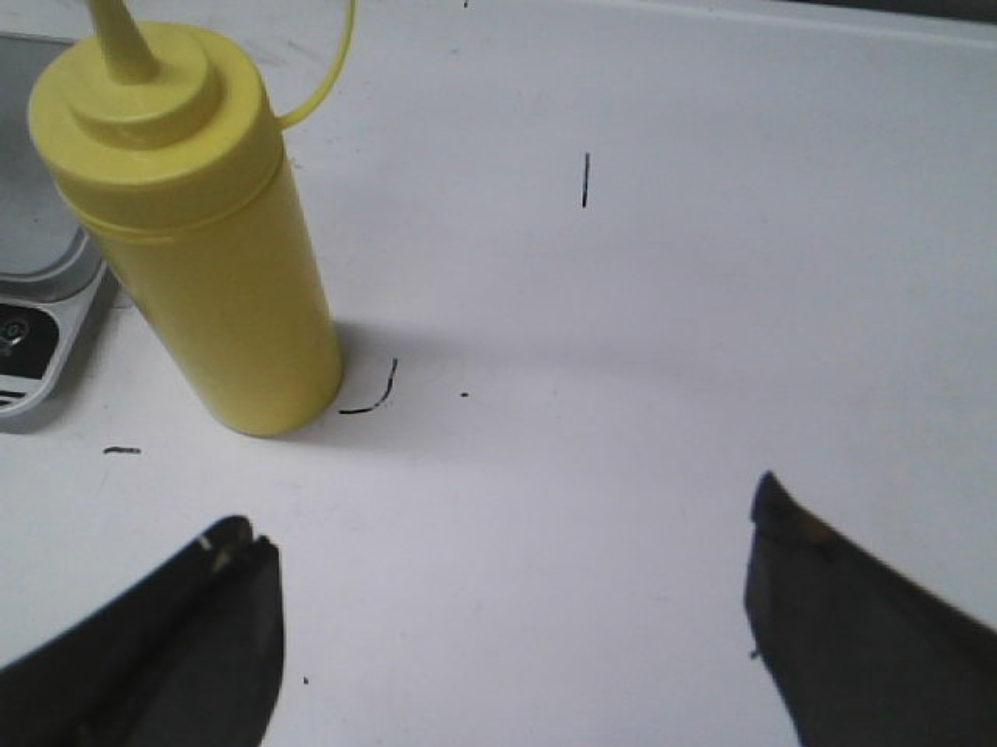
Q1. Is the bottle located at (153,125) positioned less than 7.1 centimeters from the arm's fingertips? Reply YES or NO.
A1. NO

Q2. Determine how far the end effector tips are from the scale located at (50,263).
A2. Roughly 29.7 centimeters

